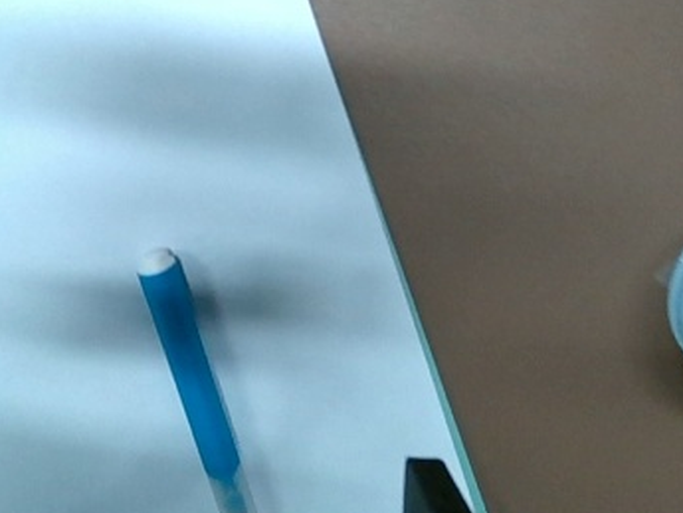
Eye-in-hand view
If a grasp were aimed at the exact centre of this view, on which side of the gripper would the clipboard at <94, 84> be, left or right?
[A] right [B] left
B
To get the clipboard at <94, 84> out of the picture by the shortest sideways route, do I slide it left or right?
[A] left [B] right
A
